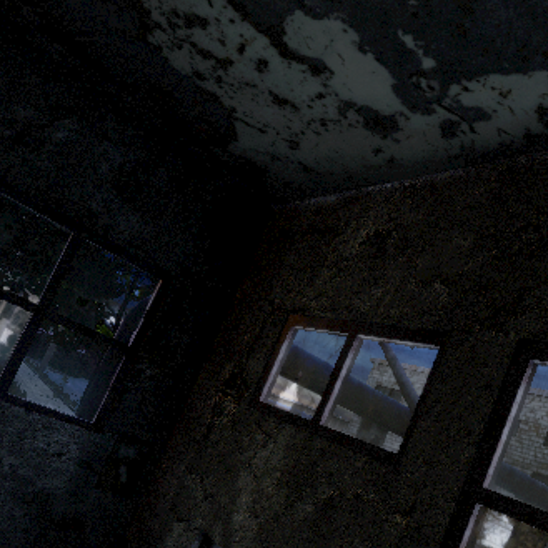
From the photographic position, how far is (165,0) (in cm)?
551

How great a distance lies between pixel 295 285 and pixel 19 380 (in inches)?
1208

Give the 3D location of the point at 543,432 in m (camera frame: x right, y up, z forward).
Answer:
(14.45, -8.53, 26.98)

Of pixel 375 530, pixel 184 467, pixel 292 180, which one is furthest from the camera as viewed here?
pixel 292 180

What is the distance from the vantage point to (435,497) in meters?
3.92

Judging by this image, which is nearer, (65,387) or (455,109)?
(455,109)

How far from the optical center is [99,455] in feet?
23.9

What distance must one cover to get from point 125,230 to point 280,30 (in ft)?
11.7

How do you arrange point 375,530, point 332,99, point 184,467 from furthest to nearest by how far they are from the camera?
point 184,467, point 332,99, point 375,530

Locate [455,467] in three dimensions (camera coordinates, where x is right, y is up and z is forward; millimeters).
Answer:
(1425, -1522, 3931)

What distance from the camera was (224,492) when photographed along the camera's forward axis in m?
6.09

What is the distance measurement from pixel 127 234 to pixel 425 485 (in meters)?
5.27

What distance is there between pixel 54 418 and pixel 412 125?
568 centimetres

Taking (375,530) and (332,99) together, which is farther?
(332,99)

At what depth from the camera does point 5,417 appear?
22.0 feet

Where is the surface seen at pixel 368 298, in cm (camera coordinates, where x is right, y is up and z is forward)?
(105, -31, 583)

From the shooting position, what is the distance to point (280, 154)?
7213mm

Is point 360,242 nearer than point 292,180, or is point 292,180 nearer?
point 360,242

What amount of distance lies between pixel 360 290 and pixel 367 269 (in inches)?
11.0

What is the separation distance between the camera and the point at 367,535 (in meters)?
4.22

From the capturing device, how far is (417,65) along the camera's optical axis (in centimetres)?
476

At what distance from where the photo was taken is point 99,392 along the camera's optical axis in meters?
9.13

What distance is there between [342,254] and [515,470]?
11.0 metres
